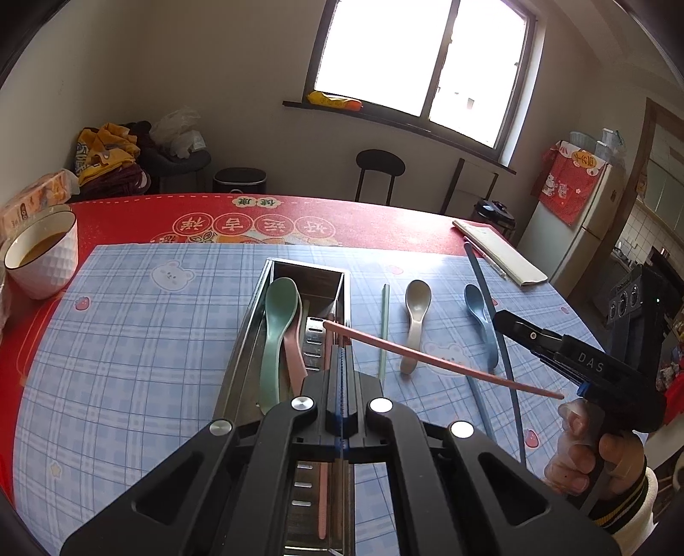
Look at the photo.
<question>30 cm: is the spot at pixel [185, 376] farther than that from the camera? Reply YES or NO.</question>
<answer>NO</answer>
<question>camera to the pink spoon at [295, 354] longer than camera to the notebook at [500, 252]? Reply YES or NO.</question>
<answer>NO</answer>
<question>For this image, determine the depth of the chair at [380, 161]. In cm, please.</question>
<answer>Depth: 116.5 cm.</answer>
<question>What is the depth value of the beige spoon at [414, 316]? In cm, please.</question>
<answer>About 30.7 cm from the camera.</answer>
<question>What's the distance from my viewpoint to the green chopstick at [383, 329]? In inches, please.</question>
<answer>It's roughly 11.7 in from the lens.</answer>
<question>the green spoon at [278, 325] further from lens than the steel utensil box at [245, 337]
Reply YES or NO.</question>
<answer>YES</answer>
